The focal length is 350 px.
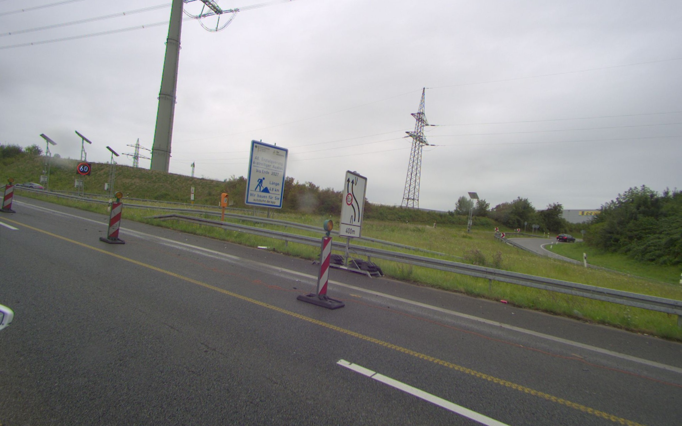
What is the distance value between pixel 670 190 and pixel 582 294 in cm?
4932

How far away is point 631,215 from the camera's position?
37.9m

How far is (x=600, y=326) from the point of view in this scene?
769 cm

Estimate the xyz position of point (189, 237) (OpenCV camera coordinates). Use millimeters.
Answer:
(-6534, 625, 14990)

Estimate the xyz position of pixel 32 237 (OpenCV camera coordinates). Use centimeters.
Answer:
(-828, 39, 935)

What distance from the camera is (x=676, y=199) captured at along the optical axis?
137 feet

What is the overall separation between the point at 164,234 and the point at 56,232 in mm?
4004

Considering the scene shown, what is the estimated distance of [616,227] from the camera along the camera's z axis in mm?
38517

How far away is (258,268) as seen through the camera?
930cm

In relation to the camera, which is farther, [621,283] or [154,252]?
[621,283]

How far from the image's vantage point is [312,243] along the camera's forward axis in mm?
13597

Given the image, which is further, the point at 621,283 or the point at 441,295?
the point at 621,283

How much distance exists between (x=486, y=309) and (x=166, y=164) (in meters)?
83.9

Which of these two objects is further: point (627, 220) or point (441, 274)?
point (627, 220)

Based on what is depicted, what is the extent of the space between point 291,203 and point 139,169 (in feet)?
96.0

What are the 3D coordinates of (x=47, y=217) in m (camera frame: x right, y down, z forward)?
(-13.23, -0.23, 15.71)

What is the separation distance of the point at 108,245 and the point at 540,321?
37.1 ft

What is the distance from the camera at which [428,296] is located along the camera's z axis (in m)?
8.50

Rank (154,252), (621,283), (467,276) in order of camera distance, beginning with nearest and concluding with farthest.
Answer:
(154,252), (467,276), (621,283)

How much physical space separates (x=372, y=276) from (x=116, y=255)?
6.76m

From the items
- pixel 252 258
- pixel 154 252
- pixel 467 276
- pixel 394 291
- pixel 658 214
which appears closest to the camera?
pixel 394 291

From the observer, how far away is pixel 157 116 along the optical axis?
7796 cm

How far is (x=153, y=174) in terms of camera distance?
6428cm
